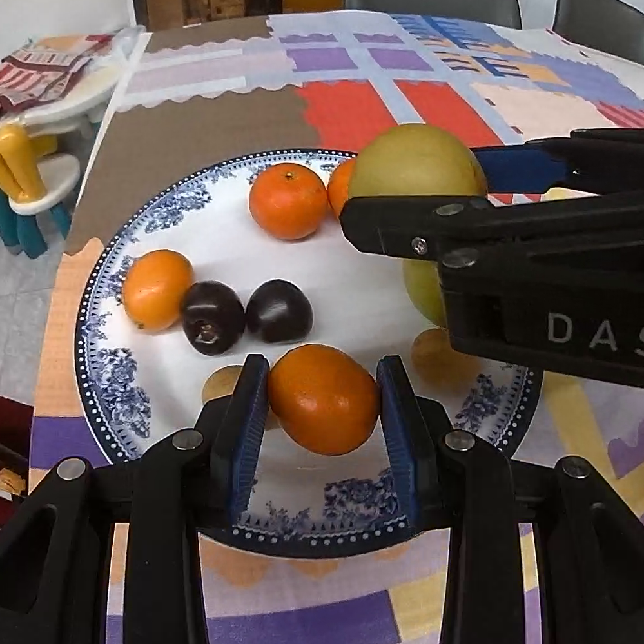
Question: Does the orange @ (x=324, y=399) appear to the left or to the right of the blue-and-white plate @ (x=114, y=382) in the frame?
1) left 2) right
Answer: 2)

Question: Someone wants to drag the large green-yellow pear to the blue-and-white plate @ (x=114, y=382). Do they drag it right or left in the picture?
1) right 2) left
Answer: 2)

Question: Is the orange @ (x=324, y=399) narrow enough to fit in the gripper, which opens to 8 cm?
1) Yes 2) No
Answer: 1)

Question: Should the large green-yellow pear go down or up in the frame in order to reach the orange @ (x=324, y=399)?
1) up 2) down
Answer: 2)

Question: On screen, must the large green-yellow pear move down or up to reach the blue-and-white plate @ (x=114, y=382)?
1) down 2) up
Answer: 1)

